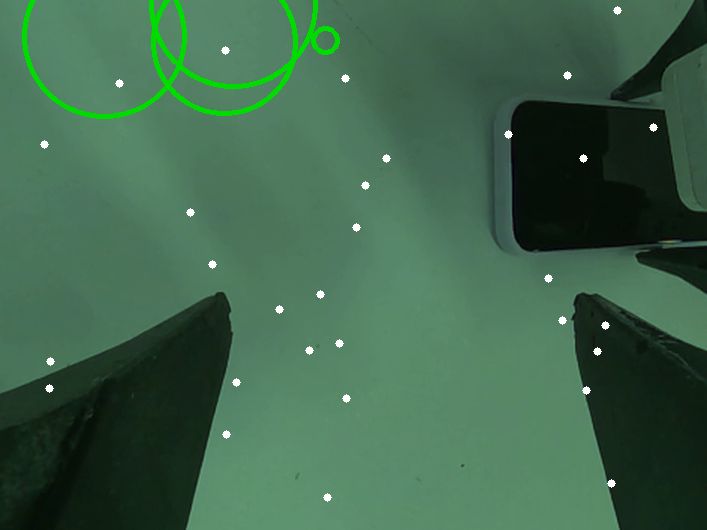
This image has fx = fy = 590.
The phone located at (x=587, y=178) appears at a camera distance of 27.4 cm.
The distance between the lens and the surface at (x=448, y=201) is 25.8 cm.
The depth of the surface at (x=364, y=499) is 25.4 cm.
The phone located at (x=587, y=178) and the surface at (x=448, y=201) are 7.5 cm apart.
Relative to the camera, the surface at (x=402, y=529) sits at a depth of 26.1 cm.
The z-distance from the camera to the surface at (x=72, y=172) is 20.9 cm.
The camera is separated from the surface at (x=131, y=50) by 21.2 cm.
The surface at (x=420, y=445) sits 26.1 cm from the camera.
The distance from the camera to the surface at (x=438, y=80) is 25.3 cm.
